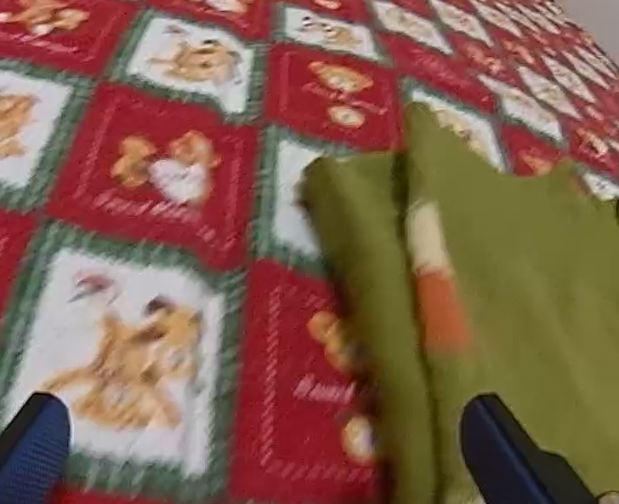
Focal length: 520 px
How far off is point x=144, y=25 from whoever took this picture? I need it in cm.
30cm
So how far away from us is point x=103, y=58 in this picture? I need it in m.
0.26m
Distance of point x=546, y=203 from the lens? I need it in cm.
32cm
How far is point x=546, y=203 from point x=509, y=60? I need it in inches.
12in
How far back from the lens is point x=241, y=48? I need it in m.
0.32m
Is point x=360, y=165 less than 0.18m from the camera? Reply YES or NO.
NO
